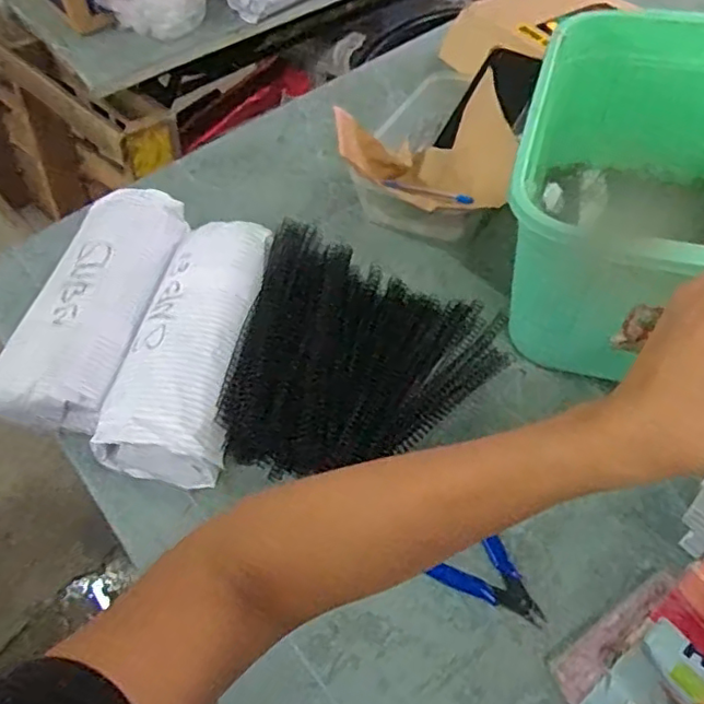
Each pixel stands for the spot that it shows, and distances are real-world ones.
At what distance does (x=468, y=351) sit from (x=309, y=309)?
0.521ft

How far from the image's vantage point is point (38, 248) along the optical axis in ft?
2.65

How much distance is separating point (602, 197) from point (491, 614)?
498mm

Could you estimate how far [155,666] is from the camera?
28.7cm

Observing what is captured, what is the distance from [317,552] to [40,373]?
0.39m

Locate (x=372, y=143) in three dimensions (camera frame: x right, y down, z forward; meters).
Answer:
(0.022, -0.230, 0.729)

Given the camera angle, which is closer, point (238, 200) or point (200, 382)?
point (200, 382)

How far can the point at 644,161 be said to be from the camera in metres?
0.76

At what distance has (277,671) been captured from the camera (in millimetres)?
489

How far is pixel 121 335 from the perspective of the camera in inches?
24.54

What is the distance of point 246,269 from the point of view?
62.4 cm

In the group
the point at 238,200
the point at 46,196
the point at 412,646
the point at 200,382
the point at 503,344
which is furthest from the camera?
the point at 46,196

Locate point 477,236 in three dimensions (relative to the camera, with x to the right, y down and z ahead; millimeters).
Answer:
(136, -125, 719)

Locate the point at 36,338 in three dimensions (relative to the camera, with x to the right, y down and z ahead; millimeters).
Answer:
(-290, -13, 608)

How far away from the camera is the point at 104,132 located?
5.372 feet

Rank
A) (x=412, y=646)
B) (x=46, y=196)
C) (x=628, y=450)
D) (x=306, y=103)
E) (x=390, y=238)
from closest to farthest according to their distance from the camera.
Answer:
(x=628, y=450)
(x=412, y=646)
(x=390, y=238)
(x=306, y=103)
(x=46, y=196)

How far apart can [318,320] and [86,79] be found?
97.5 cm

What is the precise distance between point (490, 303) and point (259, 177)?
355 mm

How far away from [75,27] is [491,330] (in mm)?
1200

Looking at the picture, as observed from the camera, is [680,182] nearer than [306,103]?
Yes

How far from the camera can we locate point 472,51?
2.777 ft

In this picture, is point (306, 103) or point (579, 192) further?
point (306, 103)

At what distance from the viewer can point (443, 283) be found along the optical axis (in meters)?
0.70
